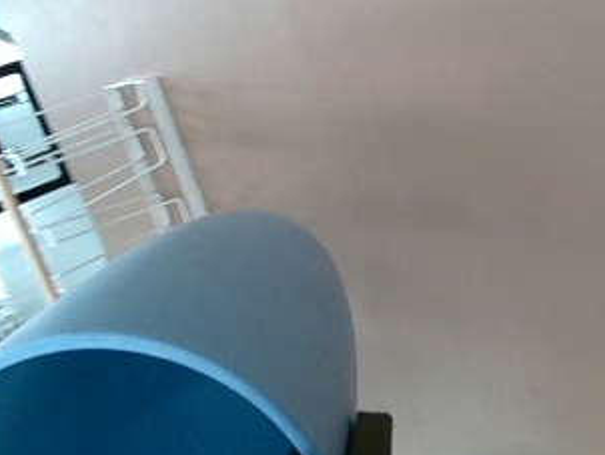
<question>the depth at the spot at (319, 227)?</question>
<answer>27 inches</answer>
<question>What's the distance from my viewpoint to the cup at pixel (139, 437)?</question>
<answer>8 inches</answer>
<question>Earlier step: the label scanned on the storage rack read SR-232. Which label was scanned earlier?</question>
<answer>The scanned label was SR-232.</answer>
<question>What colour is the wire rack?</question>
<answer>White</answer>
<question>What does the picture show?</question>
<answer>A blue, rounded, hollow object is close to the camera, with a white wire rack and a plain pinkish-beige surface behind it.</answer>
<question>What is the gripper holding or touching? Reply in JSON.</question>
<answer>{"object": "blue cup-like object"}</answer>
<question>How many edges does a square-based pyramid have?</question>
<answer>Eight edges</answer>
